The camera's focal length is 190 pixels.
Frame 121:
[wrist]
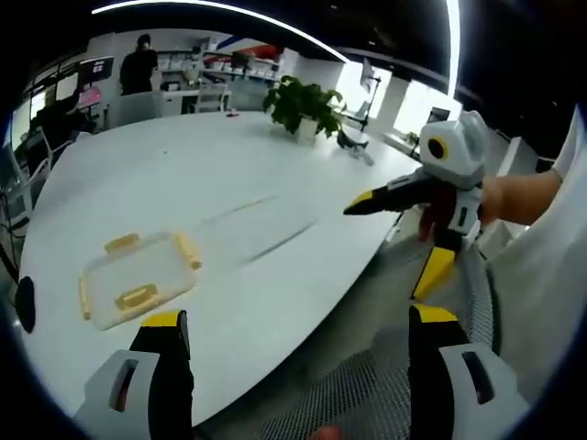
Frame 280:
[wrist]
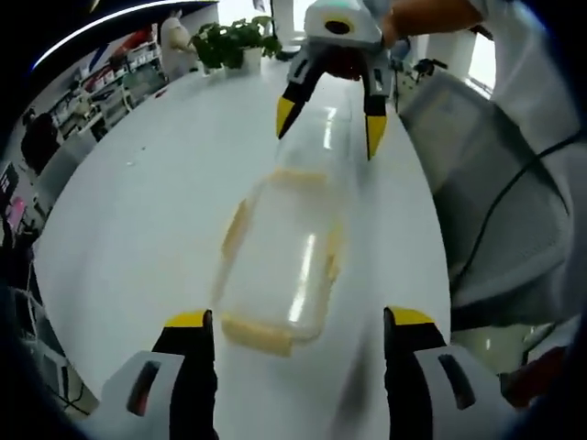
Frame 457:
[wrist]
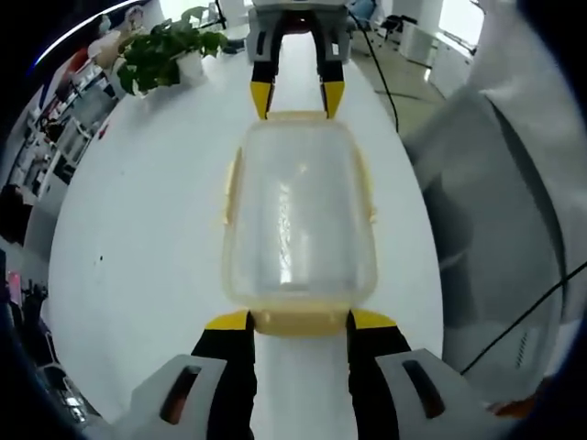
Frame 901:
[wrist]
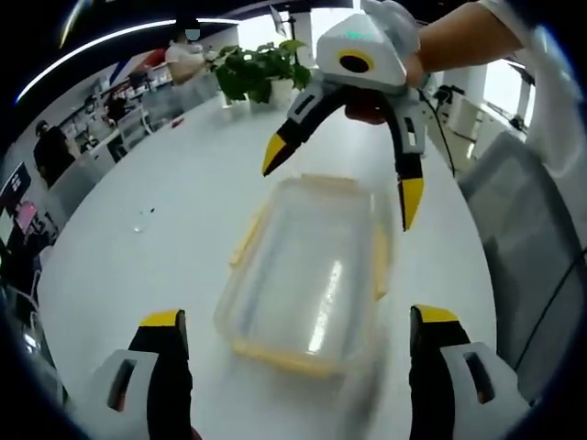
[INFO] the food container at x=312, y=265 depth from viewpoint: 220 mm
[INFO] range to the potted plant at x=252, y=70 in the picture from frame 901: 477 mm
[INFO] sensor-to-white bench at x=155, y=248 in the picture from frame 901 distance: 249 mm
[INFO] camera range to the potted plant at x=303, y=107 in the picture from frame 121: 700 mm
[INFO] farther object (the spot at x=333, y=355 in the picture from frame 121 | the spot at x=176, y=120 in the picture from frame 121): the spot at x=176, y=120 in the picture from frame 121
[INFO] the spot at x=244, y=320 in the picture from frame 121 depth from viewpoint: 204 mm
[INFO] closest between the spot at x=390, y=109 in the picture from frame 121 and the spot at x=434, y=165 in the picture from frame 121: the spot at x=434, y=165 in the picture from frame 121
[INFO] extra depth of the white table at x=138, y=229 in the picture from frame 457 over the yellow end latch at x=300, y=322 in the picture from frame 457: 138 mm
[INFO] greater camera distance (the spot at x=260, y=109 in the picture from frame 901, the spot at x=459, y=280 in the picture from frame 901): the spot at x=260, y=109 in the picture from frame 901
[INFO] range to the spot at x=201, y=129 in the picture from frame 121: 696 mm
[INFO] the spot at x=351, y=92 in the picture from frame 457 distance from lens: 358 mm
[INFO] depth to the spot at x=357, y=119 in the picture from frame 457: 318 mm
